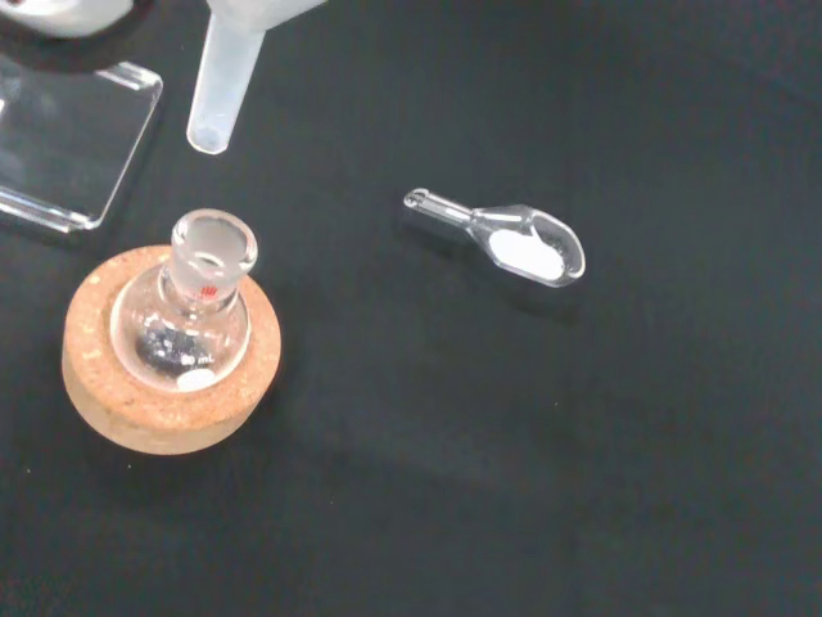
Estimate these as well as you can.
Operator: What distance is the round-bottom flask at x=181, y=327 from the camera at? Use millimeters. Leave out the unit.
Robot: 277
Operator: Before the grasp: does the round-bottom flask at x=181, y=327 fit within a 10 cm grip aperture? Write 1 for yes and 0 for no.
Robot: 1
